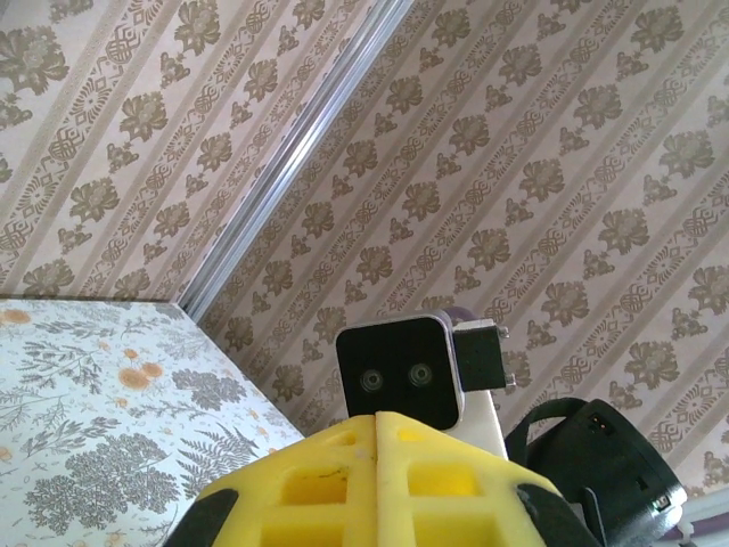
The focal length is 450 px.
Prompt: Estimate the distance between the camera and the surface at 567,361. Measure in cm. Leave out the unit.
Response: 66.3

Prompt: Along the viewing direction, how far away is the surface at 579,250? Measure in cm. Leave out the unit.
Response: 67.0

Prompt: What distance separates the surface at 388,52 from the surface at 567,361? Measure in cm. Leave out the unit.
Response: 61.0

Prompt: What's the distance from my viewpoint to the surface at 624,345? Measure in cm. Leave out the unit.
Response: 64.1

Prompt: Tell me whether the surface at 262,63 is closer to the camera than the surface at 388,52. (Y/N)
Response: Y

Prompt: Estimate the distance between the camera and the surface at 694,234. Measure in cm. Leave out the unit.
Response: 62.4

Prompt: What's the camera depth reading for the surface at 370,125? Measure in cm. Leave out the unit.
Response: 80.1

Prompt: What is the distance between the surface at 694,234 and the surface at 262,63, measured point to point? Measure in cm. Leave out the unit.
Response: 68.2

